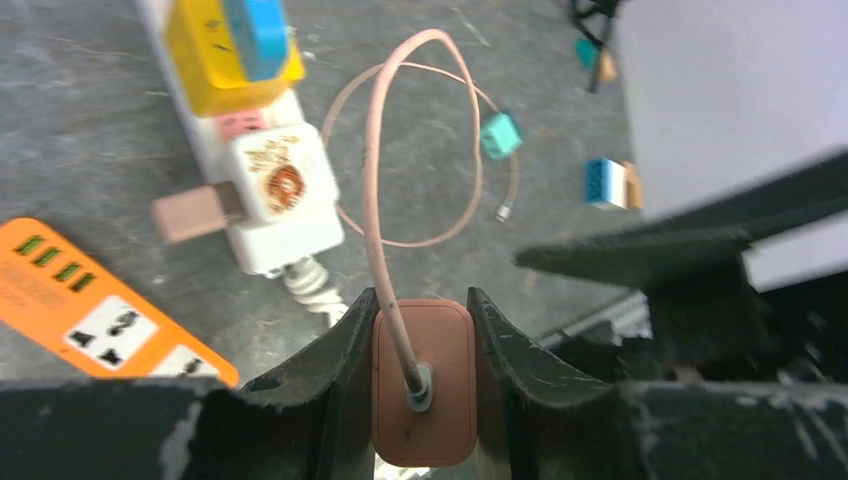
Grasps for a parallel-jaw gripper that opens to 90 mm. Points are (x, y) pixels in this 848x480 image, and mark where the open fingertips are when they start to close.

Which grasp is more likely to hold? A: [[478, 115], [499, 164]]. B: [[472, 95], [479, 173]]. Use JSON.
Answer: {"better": "A", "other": "slips"}

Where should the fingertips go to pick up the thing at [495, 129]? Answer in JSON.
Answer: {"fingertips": [[491, 99], [498, 174]]}

